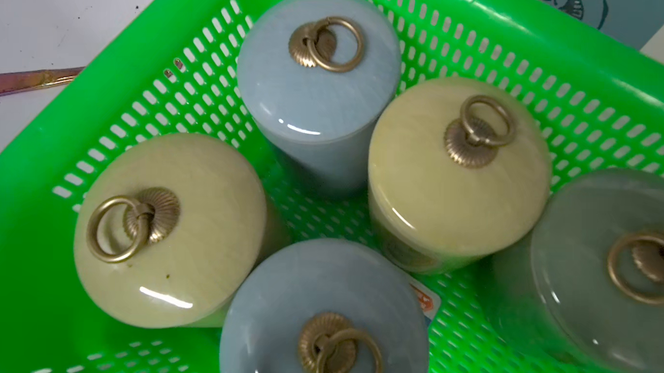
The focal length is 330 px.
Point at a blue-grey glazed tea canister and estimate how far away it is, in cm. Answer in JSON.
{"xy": [323, 351], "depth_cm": 11.2}
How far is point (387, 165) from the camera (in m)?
0.140
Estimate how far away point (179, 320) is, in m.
0.126
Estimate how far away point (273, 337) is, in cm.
12.0
